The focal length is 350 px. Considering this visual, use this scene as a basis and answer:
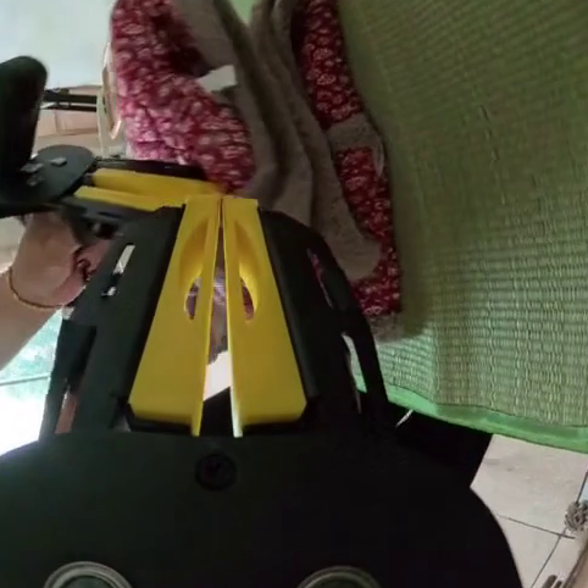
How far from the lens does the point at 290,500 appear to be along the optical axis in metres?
0.051

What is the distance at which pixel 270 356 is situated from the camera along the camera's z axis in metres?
0.075

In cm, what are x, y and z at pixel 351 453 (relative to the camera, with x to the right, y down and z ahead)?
(1.1, 2.7, 5.8)

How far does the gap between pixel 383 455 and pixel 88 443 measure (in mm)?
49

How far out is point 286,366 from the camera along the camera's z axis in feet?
0.243

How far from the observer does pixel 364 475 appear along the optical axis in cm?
5.5

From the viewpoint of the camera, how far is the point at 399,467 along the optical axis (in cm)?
5.7

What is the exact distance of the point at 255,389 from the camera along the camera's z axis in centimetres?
7.0

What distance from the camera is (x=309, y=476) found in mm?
54

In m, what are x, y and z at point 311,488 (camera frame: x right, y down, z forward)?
(0.004, 0.031, 0.053)

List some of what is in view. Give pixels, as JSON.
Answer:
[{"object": "mat", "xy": [506, 101]}, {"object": "folded vest", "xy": [311, 101]}]

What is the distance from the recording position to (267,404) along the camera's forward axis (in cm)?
6.9
